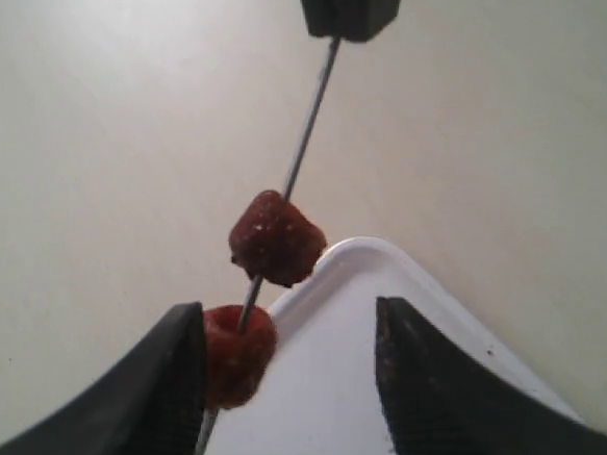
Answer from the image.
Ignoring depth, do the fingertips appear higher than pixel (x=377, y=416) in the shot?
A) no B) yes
B)
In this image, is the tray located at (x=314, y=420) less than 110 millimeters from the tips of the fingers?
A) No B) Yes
A)
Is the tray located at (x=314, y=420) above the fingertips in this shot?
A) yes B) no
B)
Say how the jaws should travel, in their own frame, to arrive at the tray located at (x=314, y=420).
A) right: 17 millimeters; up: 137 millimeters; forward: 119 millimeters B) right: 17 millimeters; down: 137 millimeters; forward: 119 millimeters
B)
